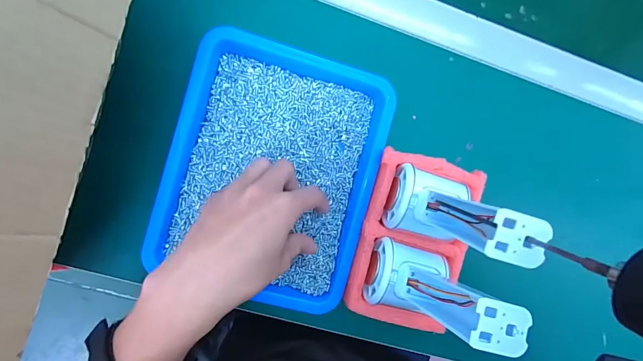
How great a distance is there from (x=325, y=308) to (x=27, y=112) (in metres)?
0.247

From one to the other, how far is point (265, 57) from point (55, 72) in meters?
0.159

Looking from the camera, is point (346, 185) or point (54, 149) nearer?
point (54, 149)

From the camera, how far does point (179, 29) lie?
0.308 metres

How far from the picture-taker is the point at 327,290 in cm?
30.6

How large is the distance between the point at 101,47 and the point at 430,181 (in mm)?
250

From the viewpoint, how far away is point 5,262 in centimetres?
18.6

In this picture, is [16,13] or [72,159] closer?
[16,13]

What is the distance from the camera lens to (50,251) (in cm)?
20.0

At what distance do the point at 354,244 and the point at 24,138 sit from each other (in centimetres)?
23.5

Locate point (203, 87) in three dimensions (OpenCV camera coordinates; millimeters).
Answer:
(-100, -79, 288)

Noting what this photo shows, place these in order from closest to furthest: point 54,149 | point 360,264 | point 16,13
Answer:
point 16,13 → point 54,149 → point 360,264

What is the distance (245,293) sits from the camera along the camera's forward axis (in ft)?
0.719

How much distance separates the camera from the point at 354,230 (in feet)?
0.990

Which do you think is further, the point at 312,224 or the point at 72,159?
the point at 312,224

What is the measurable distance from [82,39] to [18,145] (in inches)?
2.64

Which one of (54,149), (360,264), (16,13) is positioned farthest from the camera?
(360,264)

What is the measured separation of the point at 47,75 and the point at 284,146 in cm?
17.2

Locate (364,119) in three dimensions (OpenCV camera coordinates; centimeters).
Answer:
(3.9, -5.7, 31.3)

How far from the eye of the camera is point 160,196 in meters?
0.279

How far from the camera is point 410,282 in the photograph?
0.265 metres

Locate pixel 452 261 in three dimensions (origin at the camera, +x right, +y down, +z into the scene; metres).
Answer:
(0.114, 0.070, 0.296)

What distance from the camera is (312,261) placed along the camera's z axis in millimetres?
311
